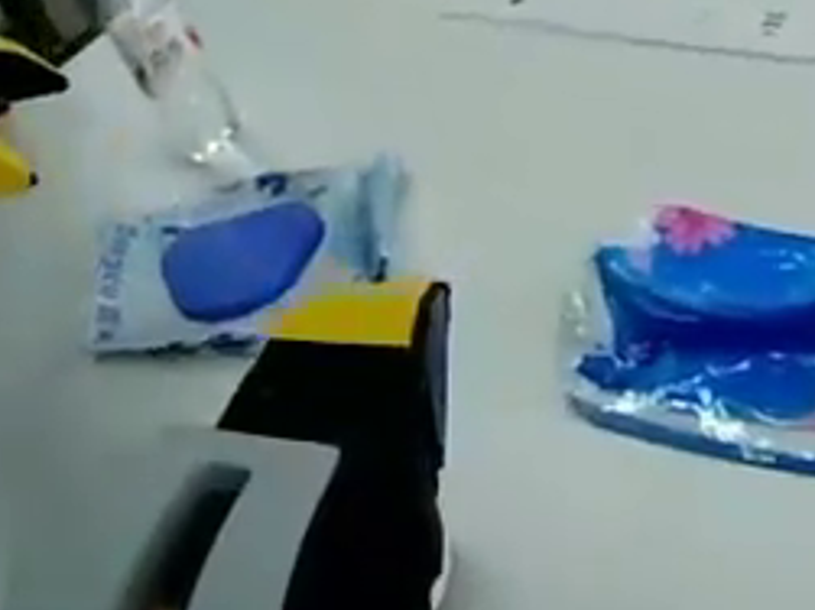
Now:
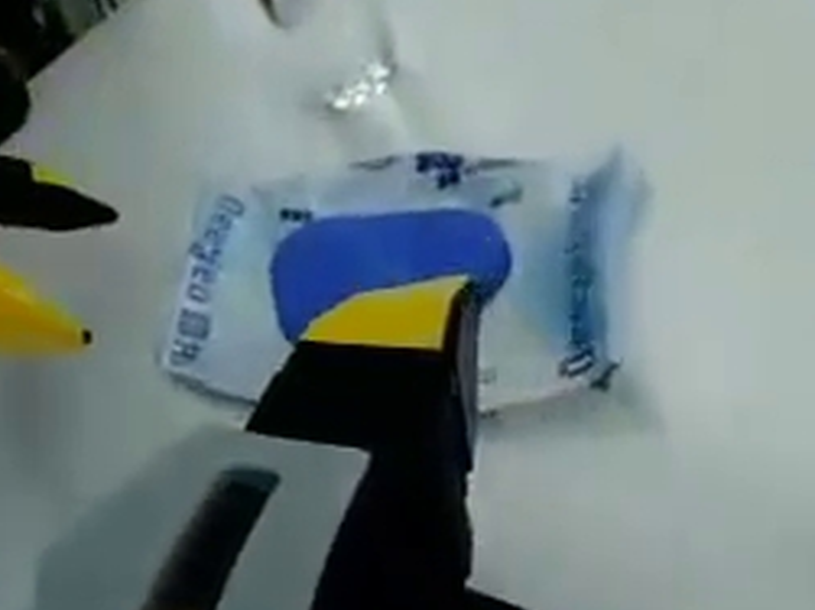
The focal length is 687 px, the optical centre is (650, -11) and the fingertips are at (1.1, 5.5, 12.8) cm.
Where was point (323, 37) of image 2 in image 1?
[183, 104]
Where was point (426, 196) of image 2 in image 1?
[263, 201]
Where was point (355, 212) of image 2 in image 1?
[213, 220]
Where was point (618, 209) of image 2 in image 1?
[386, 187]
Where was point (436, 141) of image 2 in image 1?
[270, 166]
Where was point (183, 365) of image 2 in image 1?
[103, 343]
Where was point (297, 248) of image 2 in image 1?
[179, 252]
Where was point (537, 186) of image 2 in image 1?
[337, 181]
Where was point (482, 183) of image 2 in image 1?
[300, 185]
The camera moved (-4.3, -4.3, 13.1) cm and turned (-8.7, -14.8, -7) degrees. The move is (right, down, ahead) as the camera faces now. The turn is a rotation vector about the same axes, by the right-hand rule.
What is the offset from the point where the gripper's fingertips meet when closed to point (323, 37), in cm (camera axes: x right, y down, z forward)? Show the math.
In image 1: (183, 104)
Lens distortion: too large to triangulate
Depth by eye ~ 30.6 cm
Right of the camera ~ -15.9 cm
Down from the camera ~ 2.3 cm
Offset = (right, down, depth) - fingertips = (-15.9, 2.3, 30.6) - (1.1, 5.5, 12.8) = (-17.0, -3.2, 17.8) cm
Would the fingertips close on that exact spot? no
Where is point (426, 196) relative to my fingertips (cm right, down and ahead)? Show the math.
In image 1: (263, 201)
Lens distortion: too large to triangulate
Depth by eye ~ 27.2 cm
Right of the camera ~ -9.5 cm
Down from the camera ~ 8.8 cm
Offset = (right, down, depth) - fingertips = (-9.5, 8.8, 27.2) - (1.1, 5.5, 12.8) = (-10.6, 3.3, 14.4) cm
Would the fingertips close on that exact spot? no
